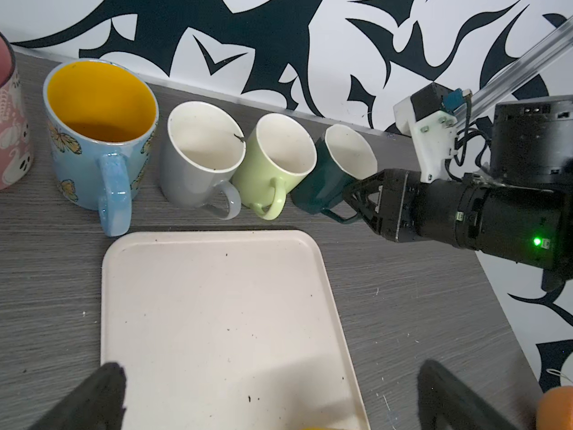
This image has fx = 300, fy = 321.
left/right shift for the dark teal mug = Right 8 centimetres.
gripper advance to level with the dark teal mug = 29 centimetres.
